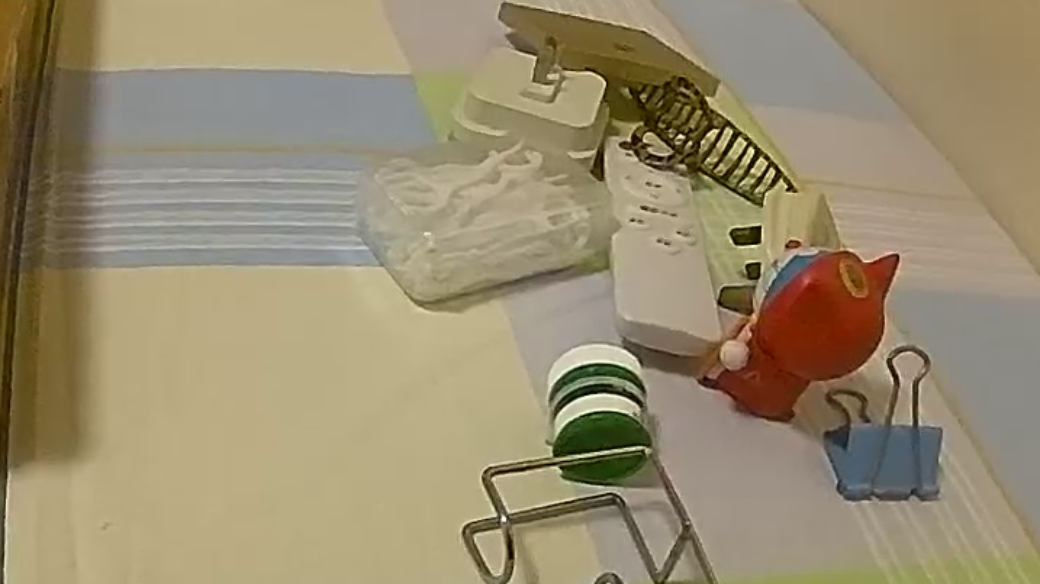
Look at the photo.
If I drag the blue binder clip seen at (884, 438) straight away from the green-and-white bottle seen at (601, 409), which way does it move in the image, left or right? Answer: right
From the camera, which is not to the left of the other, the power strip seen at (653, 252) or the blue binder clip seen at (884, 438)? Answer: the blue binder clip
